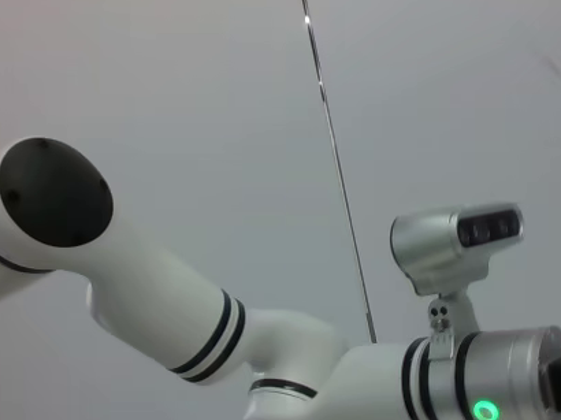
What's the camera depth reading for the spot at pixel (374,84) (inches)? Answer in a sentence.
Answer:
The picture puts the spot at pixel (374,84) at a depth of 33.1 in.
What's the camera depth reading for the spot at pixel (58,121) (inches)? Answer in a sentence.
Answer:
From where the picture was taken, the spot at pixel (58,121) is about 33.1 in away.
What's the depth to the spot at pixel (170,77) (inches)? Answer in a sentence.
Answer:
Judging by eye, the spot at pixel (170,77) is 33.2 in from the camera.
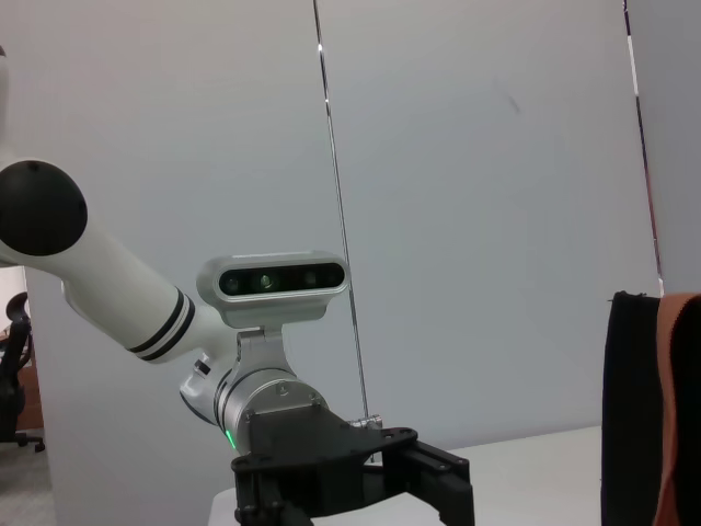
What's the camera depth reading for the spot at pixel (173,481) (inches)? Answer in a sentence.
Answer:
The picture puts the spot at pixel (173,481) at a depth of 31.6 in.
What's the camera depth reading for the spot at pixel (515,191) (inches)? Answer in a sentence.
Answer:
From where the picture was taken, the spot at pixel (515,191) is about 33.3 in away.
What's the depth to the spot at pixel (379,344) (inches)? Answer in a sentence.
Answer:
Judging by eye, the spot at pixel (379,344) is 32.7 in from the camera.
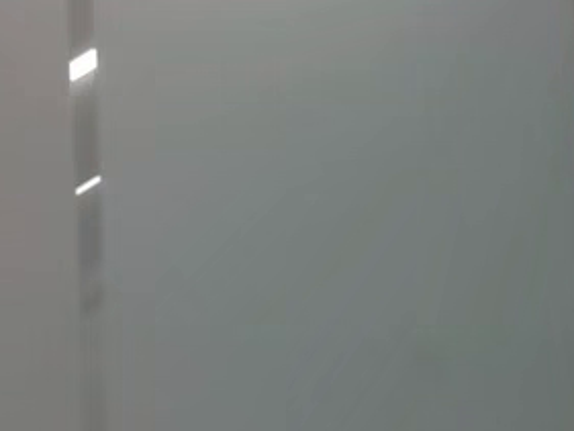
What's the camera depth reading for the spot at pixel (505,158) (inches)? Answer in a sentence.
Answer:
The picture puts the spot at pixel (505,158) at a depth of 36.9 in.
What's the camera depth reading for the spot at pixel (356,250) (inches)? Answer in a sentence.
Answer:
From where the picture was taken, the spot at pixel (356,250) is about 35.1 in away.
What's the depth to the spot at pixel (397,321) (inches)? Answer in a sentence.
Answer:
Judging by eye, the spot at pixel (397,321) is 34.7 in from the camera.
